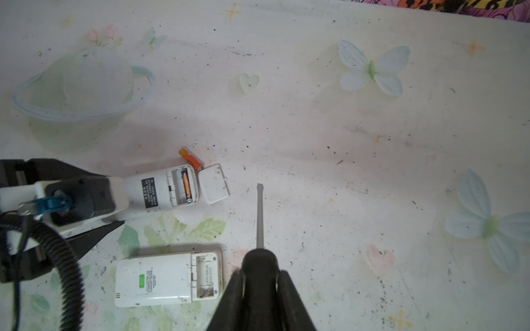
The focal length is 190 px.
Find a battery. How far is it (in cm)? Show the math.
Pixel: (185, 171)
Opposite edges: (183, 169), (189, 202)
Span in the image = sqrt((189 - 183)^2 + (202 - 169)^2) = 34 px
True span ≈ 4.5 cm
Depth = focal length * true span / span in the image = 190 * 4.5 / 34 = 25.1 cm
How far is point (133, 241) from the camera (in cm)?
26.5
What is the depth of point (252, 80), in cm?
29.7
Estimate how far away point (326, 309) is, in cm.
22.7
